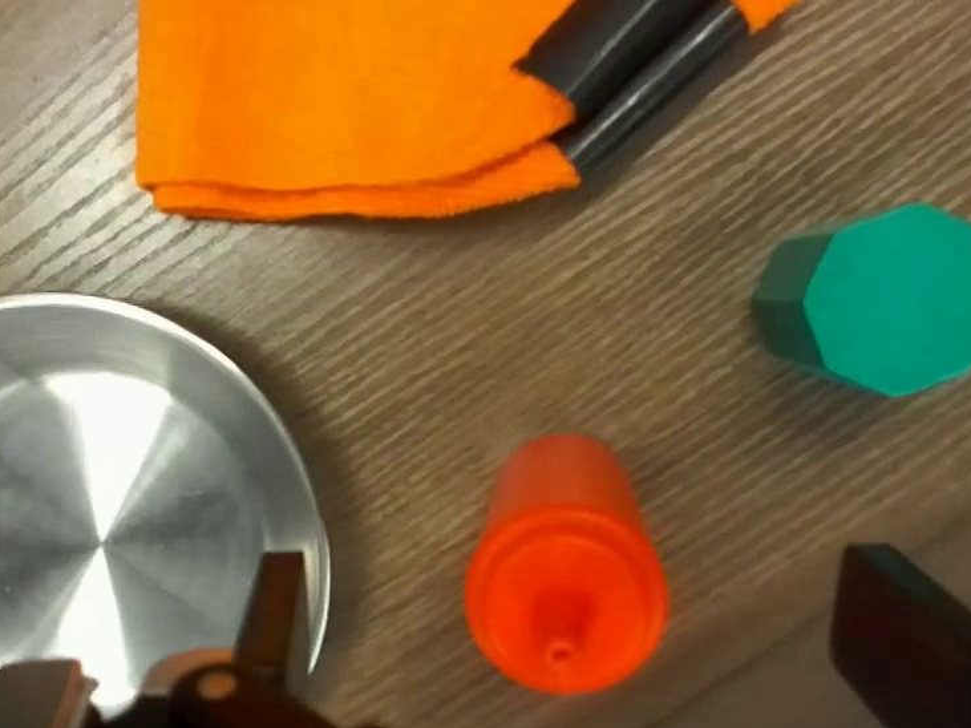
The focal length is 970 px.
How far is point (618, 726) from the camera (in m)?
0.270
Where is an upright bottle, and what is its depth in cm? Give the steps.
Pixel: (569, 586)
Opposite edges: (464, 599), (648, 538)
Apparent span = sqrt((648 - 464)**2 + (599 - 538)**2) = 194 px
True span ~ 3.5 cm
Distance from the camera = focal length * true span / apparent span = 970 * 3.5 / 194 = 17.5 cm
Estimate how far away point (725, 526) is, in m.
0.256
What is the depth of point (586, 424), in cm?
25.5
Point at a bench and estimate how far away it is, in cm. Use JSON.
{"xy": [401, 331], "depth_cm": 25.5}
